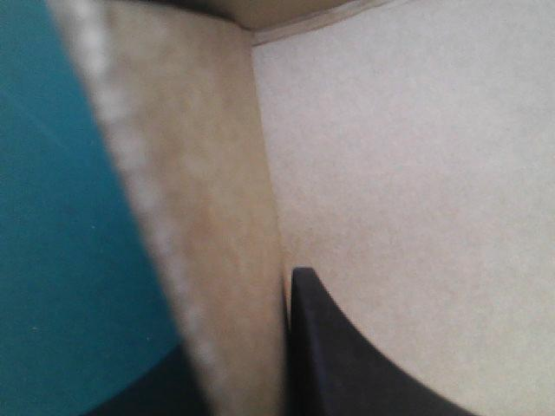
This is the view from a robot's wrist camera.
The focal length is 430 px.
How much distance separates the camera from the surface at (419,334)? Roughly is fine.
16 cm

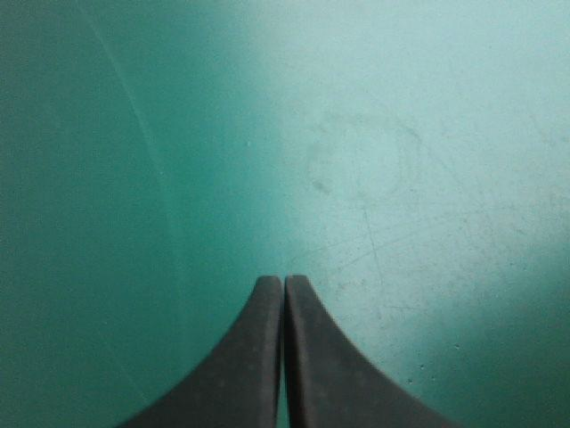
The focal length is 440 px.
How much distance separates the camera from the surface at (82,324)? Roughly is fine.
33 cm

